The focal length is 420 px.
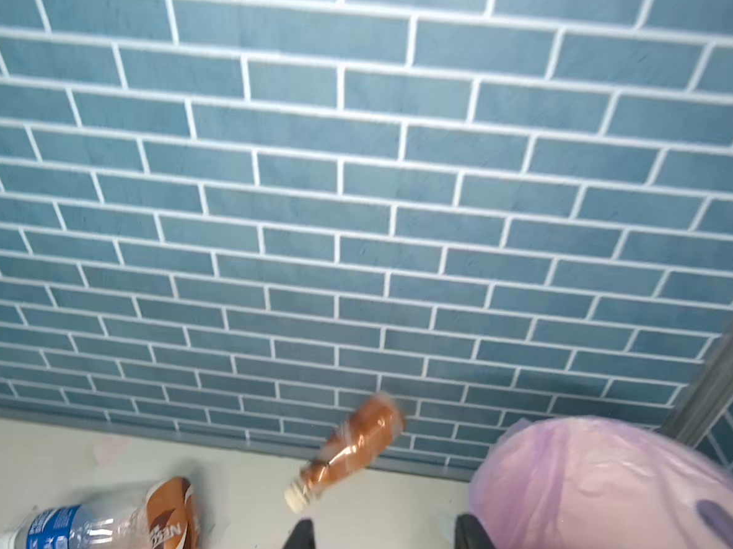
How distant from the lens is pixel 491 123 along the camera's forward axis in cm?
41.6

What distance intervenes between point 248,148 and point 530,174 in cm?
29.8

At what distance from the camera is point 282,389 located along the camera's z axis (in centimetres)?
64.9

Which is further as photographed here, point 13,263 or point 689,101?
point 13,263

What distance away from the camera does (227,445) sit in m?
0.696

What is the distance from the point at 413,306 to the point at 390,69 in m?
0.261

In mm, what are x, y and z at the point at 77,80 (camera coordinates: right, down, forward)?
(-291, -181, 445)

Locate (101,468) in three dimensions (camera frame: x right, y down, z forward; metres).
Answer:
(-0.410, 0.285, 0.651)

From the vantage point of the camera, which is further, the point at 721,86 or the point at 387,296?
the point at 387,296

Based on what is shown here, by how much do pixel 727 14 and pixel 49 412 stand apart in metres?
1.040

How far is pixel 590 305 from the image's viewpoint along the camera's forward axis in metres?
0.506

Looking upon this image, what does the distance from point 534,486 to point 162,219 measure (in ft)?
1.651

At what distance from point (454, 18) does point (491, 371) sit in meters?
0.404

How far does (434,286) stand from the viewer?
1.706 ft

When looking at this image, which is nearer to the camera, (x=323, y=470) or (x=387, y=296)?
(x=387, y=296)

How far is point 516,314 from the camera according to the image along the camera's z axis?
0.525 metres

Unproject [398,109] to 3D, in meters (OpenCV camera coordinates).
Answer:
(0.033, -0.149, 0.418)

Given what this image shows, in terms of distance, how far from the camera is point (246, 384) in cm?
65.5

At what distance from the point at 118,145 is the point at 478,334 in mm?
473

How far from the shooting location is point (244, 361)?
629 mm

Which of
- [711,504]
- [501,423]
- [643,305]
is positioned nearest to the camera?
[711,504]

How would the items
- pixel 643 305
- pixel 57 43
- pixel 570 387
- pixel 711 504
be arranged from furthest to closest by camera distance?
pixel 570 387 > pixel 643 305 > pixel 57 43 > pixel 711 504

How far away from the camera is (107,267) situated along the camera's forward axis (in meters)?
0.566
